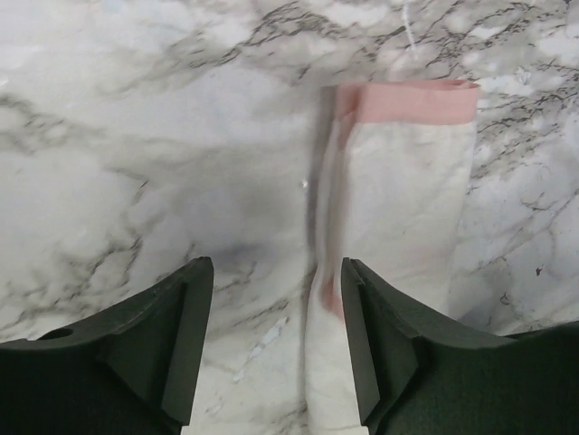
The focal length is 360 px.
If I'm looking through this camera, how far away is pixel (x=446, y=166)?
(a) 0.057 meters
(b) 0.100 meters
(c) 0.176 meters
(c) 0.176 meters
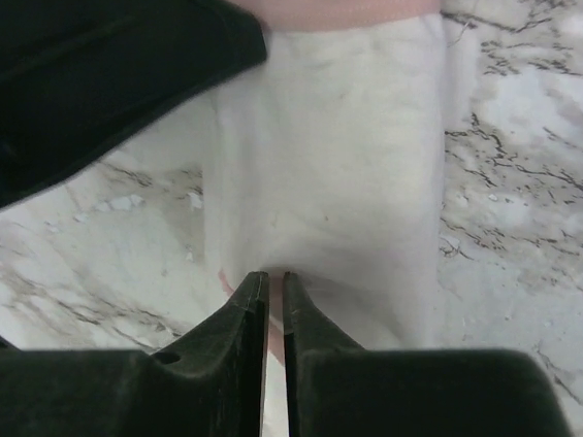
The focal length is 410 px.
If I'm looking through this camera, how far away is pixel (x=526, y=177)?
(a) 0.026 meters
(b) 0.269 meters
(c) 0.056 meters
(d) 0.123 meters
(d) 0.123 meters
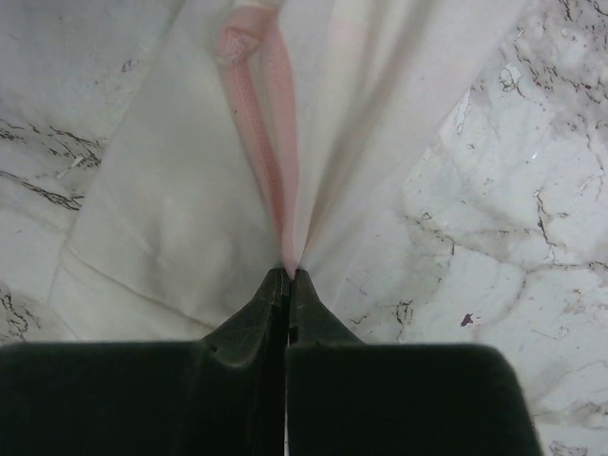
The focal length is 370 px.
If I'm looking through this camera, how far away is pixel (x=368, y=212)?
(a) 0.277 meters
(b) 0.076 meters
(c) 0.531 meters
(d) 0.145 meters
(d) 0.145 meters
